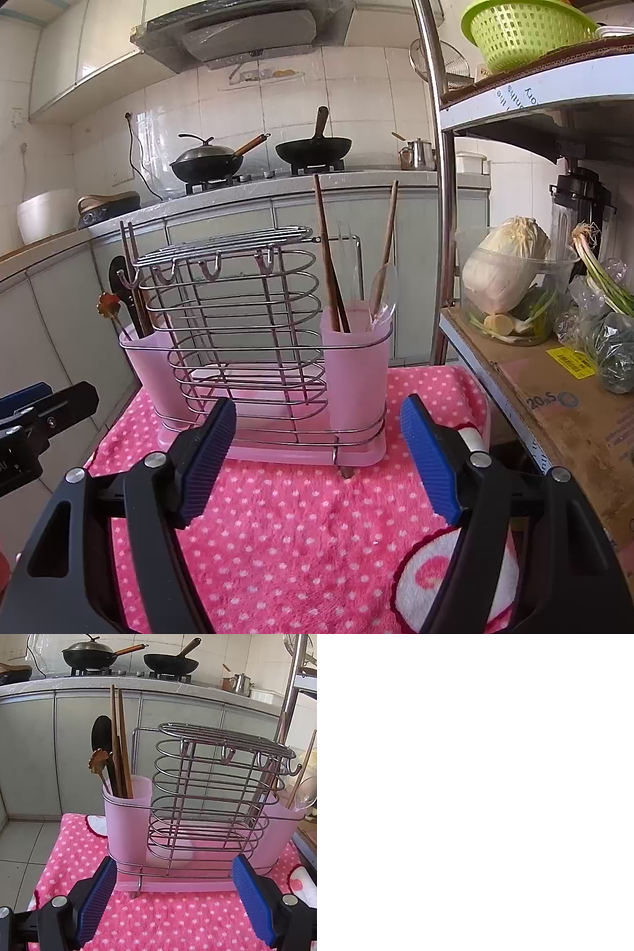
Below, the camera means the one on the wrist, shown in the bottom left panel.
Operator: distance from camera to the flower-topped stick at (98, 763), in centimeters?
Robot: 22.2 cm.
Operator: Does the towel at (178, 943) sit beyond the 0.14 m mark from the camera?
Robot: Yes.
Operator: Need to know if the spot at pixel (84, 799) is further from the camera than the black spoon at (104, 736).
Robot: Yes.
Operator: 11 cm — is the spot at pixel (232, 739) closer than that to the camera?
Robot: No.
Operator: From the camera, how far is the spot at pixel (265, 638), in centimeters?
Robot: 105.8 cm.
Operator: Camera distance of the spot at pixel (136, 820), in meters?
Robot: 0.241 m.
